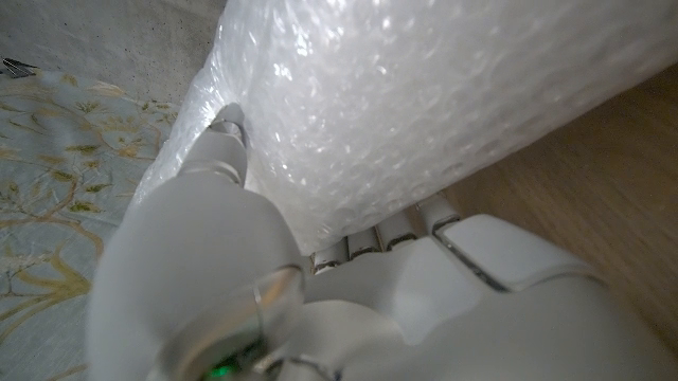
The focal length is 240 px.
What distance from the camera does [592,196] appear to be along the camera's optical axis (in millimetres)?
113

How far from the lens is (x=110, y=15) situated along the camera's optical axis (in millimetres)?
704

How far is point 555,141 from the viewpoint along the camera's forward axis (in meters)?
0.135

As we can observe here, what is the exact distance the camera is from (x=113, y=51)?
2.508 ft

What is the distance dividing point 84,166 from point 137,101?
0.315m

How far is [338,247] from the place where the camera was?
0.112 meters

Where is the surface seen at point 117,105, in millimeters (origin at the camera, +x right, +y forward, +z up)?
(-592, 642, 231)

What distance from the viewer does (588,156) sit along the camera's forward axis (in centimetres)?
11.8

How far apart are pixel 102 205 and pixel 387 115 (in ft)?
1.768

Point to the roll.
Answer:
(425, 95)

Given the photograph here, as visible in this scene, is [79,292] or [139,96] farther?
[139,96]

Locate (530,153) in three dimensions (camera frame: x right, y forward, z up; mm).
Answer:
(123, 147, 25)

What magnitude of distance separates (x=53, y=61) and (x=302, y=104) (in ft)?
4.062

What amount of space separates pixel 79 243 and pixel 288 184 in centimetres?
44.4

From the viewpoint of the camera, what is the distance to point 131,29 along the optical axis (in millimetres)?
721

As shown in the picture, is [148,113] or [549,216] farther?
[148,113]

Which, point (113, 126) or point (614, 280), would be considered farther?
point (113, 126)

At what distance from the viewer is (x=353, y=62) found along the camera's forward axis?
0.076 metres
